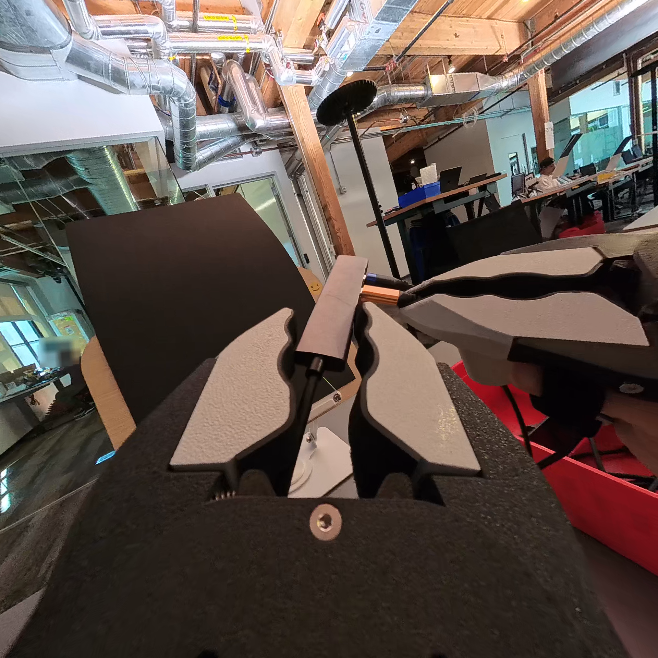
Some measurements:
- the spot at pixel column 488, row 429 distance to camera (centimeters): 7
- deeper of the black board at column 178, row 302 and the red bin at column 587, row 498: black board
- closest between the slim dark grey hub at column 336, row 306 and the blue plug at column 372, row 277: slim dark grey hub
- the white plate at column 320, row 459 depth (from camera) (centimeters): 50
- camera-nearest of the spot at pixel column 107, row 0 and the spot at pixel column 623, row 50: spot at pixel column 107, row 0
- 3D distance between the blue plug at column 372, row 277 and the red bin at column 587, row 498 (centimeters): 29
